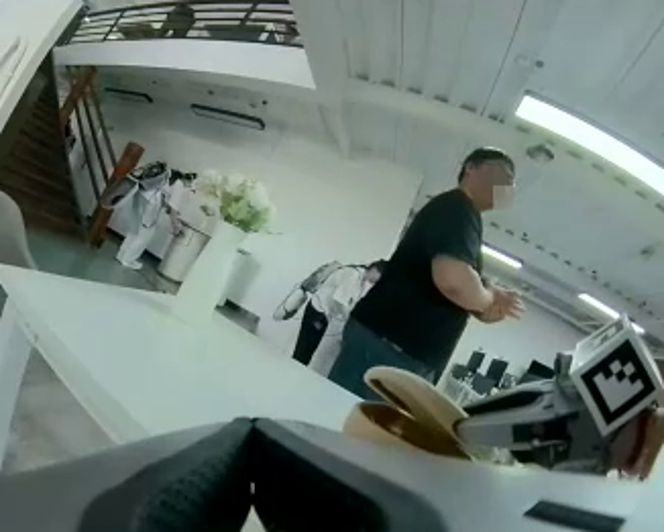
farther from camera (the point at column 237, row 443 vs the point at column 298, row 223): The point at column 298, row 223.
the point at column 180, row 7–the point at column 447, row 135 distance: 4.19m.
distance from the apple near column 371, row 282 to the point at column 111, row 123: Not in the image.
pixel of the box: column 404, row 410
